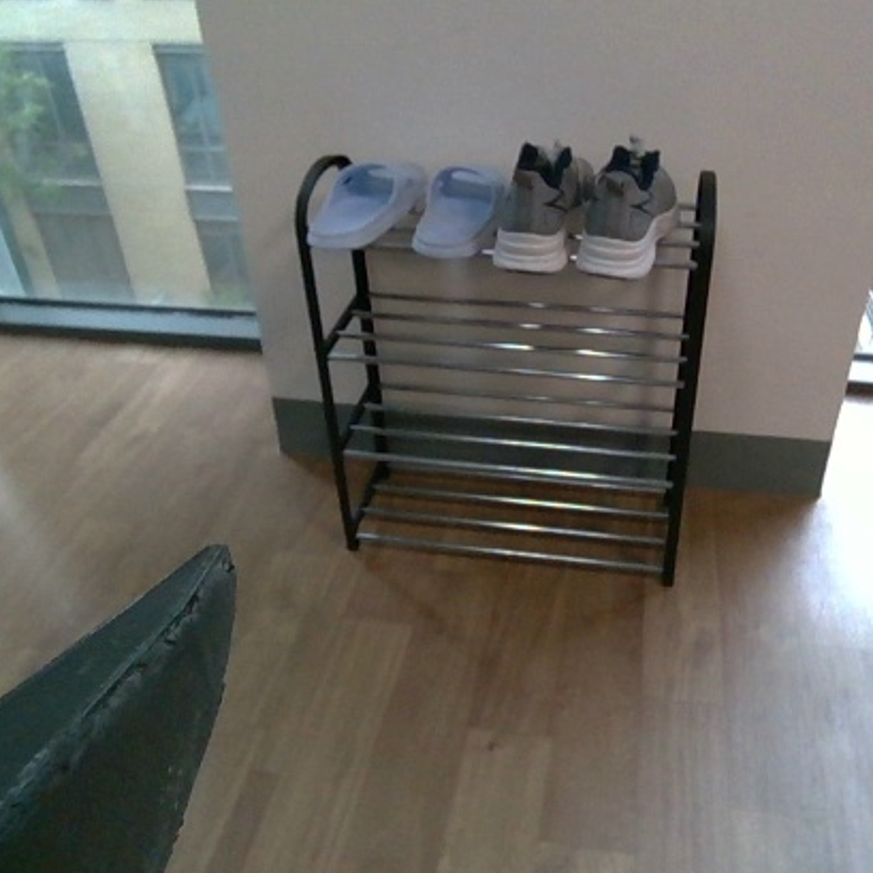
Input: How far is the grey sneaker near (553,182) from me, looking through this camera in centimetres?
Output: around 99 cm
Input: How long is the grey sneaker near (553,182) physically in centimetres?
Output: around 15 cm
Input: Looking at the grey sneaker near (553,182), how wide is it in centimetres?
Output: around 8 cm
